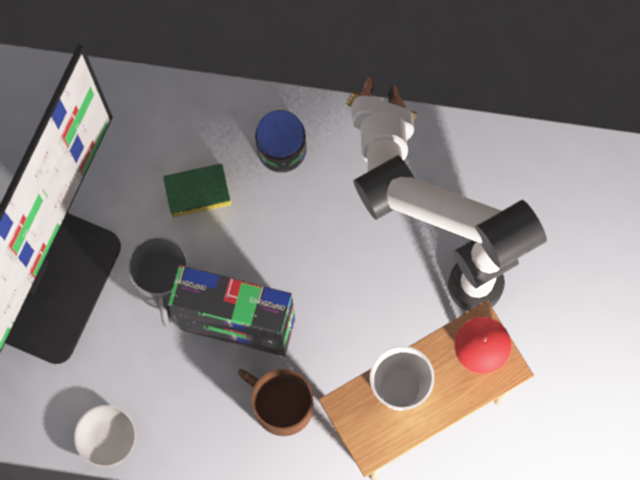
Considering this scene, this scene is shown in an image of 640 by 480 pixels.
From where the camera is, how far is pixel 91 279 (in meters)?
2.670

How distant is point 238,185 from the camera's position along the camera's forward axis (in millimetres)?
2712

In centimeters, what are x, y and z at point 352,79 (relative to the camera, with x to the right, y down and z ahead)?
(6.7, -33.0, 362.7)

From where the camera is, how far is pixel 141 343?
2.657 m

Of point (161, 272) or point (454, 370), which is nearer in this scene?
point (454, 370)

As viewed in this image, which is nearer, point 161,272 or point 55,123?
point 55,123

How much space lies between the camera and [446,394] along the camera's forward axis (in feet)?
7.883

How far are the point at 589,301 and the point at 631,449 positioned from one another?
0.754ft

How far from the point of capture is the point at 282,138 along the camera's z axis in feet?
8.626

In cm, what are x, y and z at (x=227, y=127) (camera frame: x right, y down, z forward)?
(-14.3, -17.4, 273.4)

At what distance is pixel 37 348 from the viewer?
264.7 centimetres

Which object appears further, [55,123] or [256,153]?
[256,153]

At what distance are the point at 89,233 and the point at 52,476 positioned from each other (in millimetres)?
910

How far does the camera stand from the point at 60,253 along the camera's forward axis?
2.680 m

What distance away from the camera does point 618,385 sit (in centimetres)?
263.6

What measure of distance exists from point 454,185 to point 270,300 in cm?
40.5

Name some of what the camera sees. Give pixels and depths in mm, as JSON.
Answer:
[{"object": "monitor", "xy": [42, 231], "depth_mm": 2525}]

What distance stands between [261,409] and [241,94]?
0.494m
